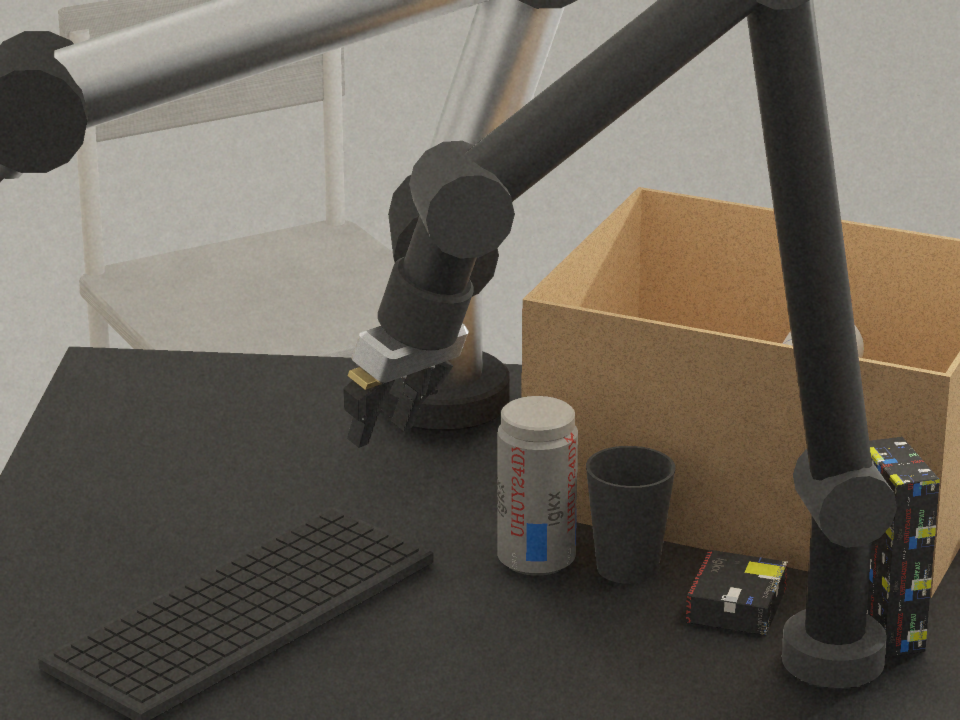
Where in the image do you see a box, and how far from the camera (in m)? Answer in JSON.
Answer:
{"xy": [904, 548], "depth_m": 2.283}

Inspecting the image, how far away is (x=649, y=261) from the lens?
8.988 feet

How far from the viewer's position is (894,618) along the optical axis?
231.2 centimetres

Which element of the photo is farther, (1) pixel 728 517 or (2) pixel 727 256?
(2) pixel 727 256

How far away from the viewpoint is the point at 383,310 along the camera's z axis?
2.063 m

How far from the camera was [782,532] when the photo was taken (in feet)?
8.056

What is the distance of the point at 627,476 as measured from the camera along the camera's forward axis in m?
2.463

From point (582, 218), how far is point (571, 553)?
2.790 meters

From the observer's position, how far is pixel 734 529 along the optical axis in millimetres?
2475

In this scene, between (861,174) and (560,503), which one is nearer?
(560,503)

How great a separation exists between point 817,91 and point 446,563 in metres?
0.637

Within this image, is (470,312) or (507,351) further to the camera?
(507,351)

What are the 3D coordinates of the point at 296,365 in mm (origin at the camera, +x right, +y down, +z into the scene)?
(-194, 6, 2850)

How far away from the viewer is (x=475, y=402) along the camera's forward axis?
270.5cm

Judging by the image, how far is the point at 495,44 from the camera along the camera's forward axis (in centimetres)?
257.1

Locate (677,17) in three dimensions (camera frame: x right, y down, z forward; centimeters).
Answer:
(14.6, -25.4, 200.2)

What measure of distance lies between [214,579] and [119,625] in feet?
0.358

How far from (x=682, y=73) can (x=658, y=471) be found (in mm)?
3596
